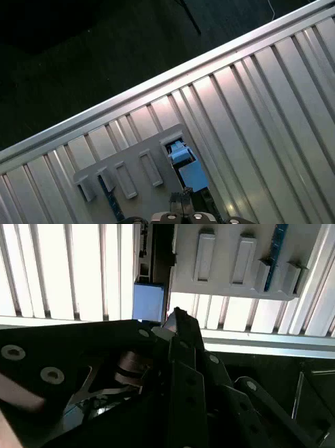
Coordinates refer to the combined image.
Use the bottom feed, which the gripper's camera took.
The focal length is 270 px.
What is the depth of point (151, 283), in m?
0.188
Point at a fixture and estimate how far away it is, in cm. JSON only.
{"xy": [238, 232], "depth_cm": 29.8}
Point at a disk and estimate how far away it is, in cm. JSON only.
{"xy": [149, 302], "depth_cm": 18.9}
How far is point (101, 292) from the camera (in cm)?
34.7
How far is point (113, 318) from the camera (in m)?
0.369
